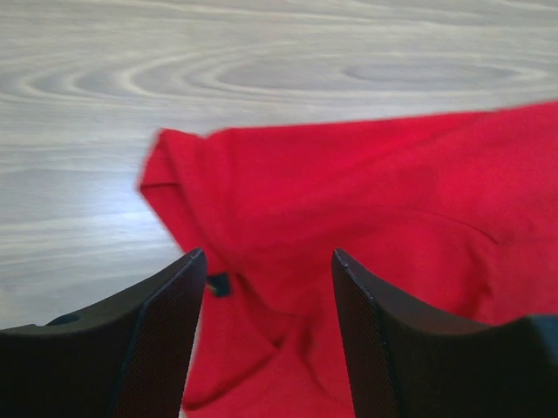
Tell me the distance from the camera to the bunched sleeve at pixel (x=188, y=174).
21.4 centimeters

Between the bunched sleeve at pixel (x=188, y=174) and the surface at (x=28, y=91), how far is it?
11.9 centimeters

camera to the surface at (x=265, y=109) distance pls
24.6 centimeters

How far back from the lens is the surface at (x=316, y=355)?
23.9 centimeters

